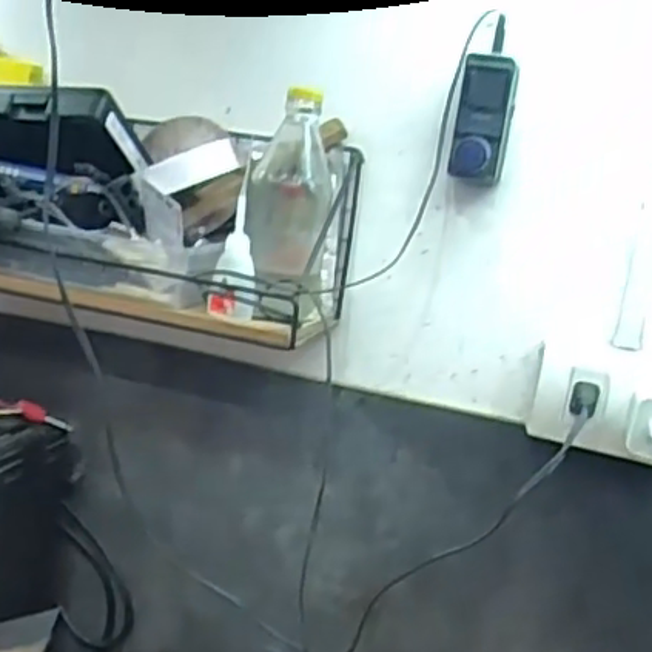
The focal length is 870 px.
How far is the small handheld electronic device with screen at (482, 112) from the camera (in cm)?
65.9
